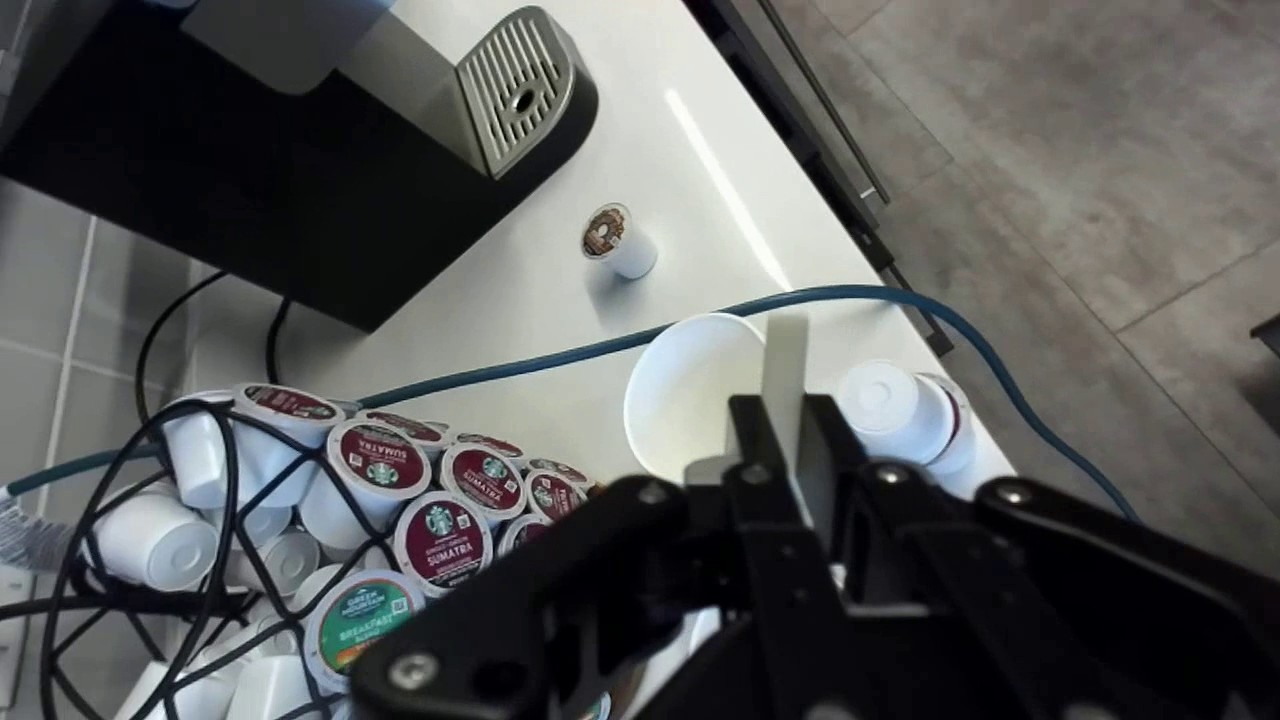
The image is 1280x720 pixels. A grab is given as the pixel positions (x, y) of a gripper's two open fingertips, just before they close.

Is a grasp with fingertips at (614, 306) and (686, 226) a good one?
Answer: No

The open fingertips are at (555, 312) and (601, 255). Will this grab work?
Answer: No

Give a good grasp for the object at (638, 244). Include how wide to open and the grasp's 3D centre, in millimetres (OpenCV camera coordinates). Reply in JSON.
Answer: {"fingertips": [[601, 284], [653, 214]], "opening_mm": 68, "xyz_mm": [-14, -89, 576]}

